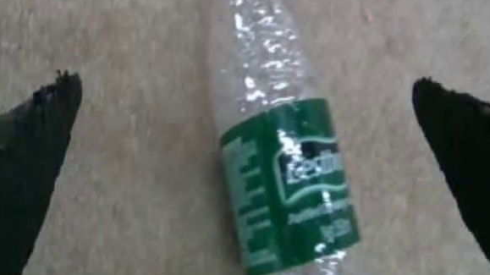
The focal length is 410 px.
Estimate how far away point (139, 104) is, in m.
0.225
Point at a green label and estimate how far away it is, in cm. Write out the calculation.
Pixel: (293, 211)
Edges: (231, 200), (343, 172)
Apparent size = sqrt((343 - 231)**2 + (200 - 172)**2) = 115 px
True size ~ 5.6 cm
Depth = focal length * true size / apparent size = 410 * 5.6 / 115 = 20.0 cm
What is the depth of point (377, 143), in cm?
30.0
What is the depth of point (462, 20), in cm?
38.0
